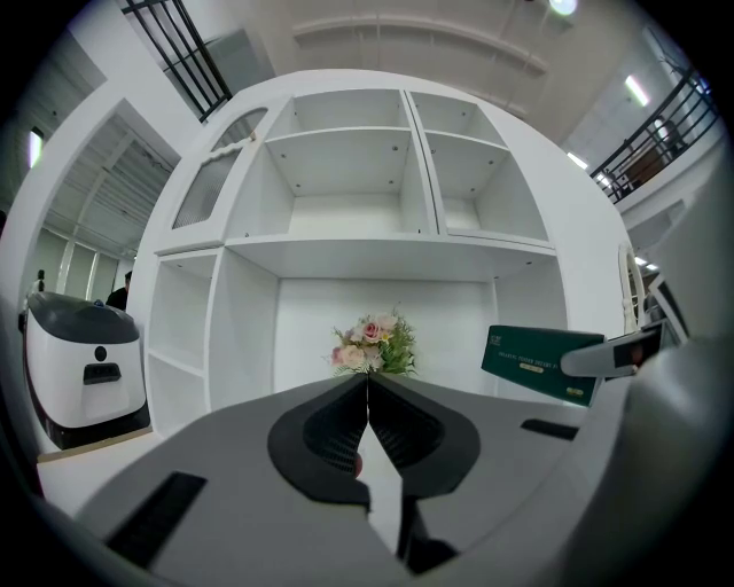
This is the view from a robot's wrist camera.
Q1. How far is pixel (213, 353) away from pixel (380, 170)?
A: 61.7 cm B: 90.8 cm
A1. A

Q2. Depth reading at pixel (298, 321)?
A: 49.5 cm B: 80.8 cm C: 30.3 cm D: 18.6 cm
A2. A

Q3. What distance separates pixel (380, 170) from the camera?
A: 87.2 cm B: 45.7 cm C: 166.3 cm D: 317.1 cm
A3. B

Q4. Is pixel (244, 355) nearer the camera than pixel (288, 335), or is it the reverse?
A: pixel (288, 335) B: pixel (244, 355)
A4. B

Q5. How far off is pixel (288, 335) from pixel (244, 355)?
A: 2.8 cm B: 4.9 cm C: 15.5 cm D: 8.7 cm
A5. C

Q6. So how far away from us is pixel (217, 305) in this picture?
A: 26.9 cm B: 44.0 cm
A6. A

